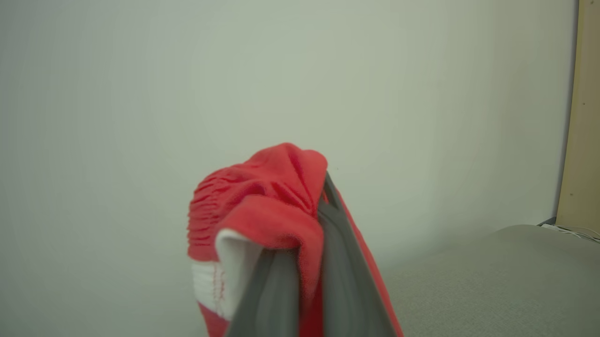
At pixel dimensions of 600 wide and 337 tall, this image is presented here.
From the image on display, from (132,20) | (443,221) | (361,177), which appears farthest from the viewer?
(443,221)

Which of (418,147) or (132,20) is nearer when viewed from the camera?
(132,20)

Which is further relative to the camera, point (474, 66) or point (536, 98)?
point (536, 98)

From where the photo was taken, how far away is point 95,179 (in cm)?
55.7

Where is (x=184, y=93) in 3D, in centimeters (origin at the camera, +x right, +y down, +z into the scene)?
(-28.2, -18.6, 57.3)

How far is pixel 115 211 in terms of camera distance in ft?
1.920

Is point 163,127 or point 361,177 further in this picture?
point 361,177

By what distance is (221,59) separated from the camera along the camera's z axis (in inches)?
22.83

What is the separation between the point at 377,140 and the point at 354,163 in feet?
0.355

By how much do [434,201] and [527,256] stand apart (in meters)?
0.341

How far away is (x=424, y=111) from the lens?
2.574ft

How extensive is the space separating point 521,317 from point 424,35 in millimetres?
769

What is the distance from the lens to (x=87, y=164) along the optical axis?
0.545 metres

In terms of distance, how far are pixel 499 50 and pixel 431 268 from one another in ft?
2.725

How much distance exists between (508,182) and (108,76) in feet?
4.774

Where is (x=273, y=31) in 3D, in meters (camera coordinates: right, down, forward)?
(-0.063, -0.357, 0.598)

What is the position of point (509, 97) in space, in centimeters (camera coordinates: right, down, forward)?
(83.1, -27.8, 87.9)

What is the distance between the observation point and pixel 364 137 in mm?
744

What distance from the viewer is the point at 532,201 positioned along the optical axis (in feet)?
3.490

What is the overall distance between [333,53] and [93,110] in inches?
24.49

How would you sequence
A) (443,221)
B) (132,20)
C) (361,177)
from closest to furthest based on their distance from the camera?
1. (132,20)
2. (361,177)
3. (443,221)

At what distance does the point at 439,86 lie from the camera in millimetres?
780

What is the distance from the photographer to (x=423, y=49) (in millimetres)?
734
